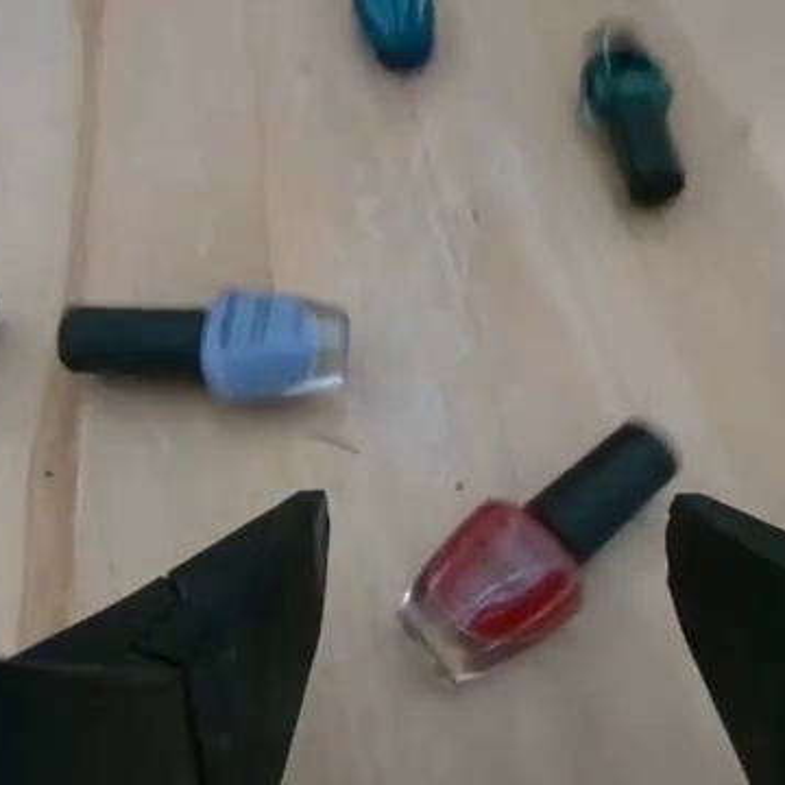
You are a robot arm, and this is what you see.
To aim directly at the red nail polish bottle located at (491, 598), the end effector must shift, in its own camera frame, down.
